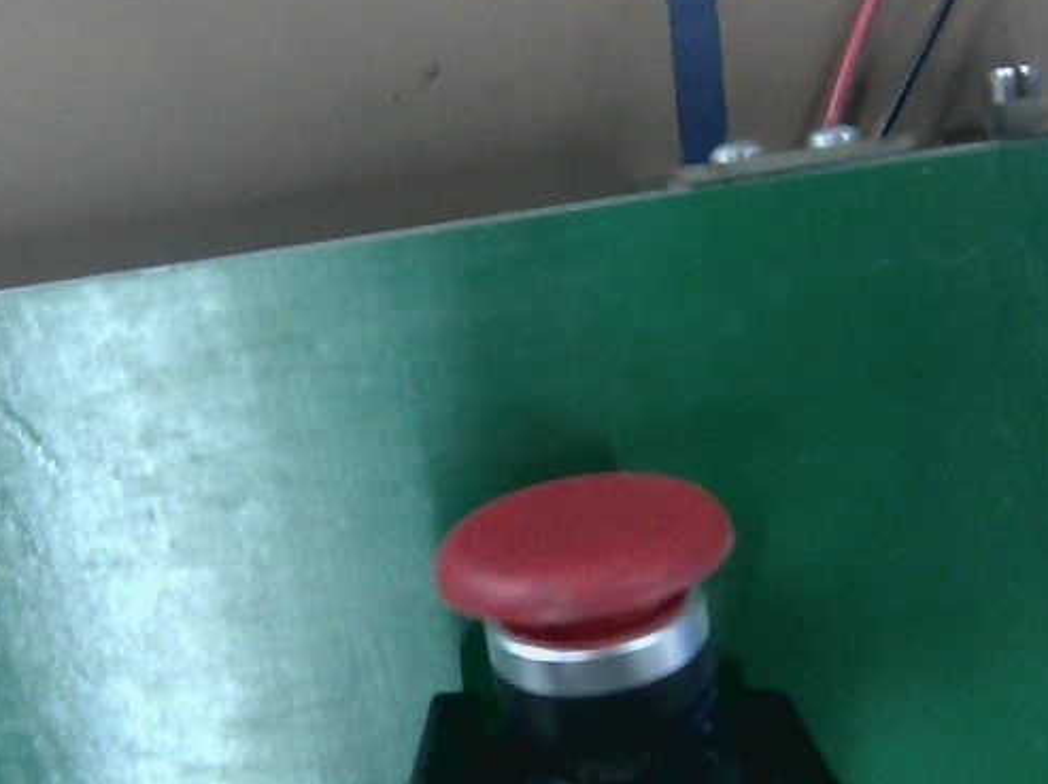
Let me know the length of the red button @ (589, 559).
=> 4.1 centimetres
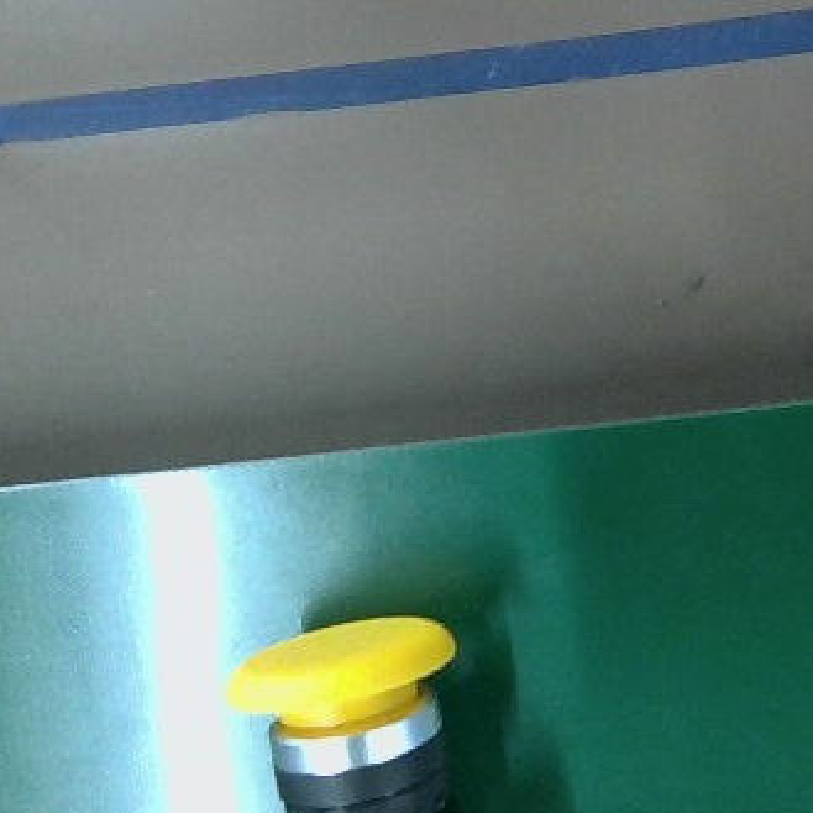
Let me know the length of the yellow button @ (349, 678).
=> 4.0 centimetres
